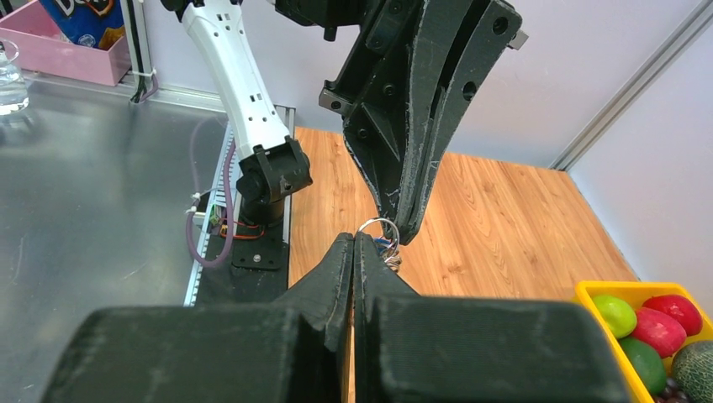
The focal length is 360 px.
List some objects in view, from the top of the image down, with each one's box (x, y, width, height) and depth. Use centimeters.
- blue chip bag: [39, 0, 86, 50], 62.9 cm
- pink plastic box: [0, 1, 131, 85], 60.8 cm
- yellow plastic basket: [573, 281, 140, 122], 62.9 cm
- red apple: [643, 295, 60, 41], 60.5 cm
- green apple: [593, 295, 44, 44], 55.8 cm
- red apple: [631, 307, 55, 52], 55.7 cm
- green avocado: [620, 338, 47, 57], 52.0 cm

